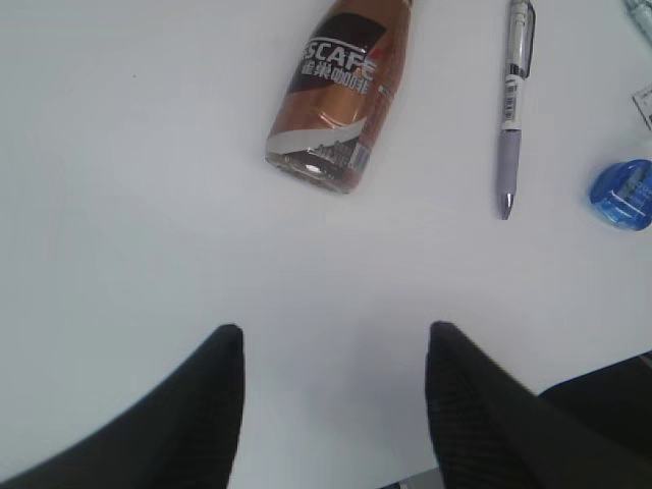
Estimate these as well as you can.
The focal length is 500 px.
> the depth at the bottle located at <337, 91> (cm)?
25.9 centimetres.
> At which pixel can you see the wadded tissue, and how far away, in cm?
I can't spot any wadded tissue.
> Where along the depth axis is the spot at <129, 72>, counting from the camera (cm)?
31.1 centimetres.
